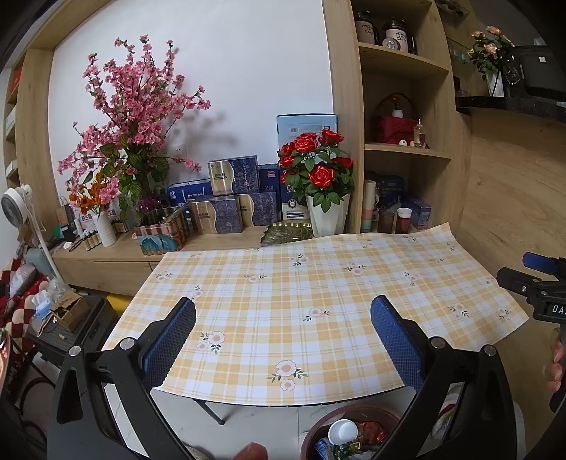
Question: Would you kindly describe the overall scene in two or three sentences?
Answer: This is an indoor room with a large table in the middle, covered by a yellow and white cloth with a floral pattern. Behind it are wooden shelves and a low wooden surface holding flower arrangements and several boxes. Dark gripper parts are visible in the foreground, and part of a person's hand shows at the right edge.

Question: If I'm looking through this camera, how far away is the surface at (424, 243)? Answer in a sentence.
Answer: The image puts the surface at (424, 243) at a depth of 73 cm.

Question: Report the depth value at the checked tablecloth near (318, 283). Answer in a sentence.
Answer: The distance from the camera to the checked tablecloth near (318, 283) is 59 cm.

Question: Looking at this photo, is the surface at (357, 410) or the surface at (304, 157) farther from where the picture was taken? Answer in a sentence.
Answer: Of the pair the surface at (357, 410) and the surface at (304, 157), the one farther out is the surface at (304, 157).

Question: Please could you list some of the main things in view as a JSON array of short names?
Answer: ["table", "patterned tablecloth", "pink flowers", "red flowers", "white vase", "blue boxes", "wooden shelves", "gripper"]

Question: Would you say the surface at (232, 72) sits under 40 cm away from the camera? (yes/no)
Answer: no

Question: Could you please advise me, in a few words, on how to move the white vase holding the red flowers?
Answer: Keep it upright and grip the vase, not the flowers.

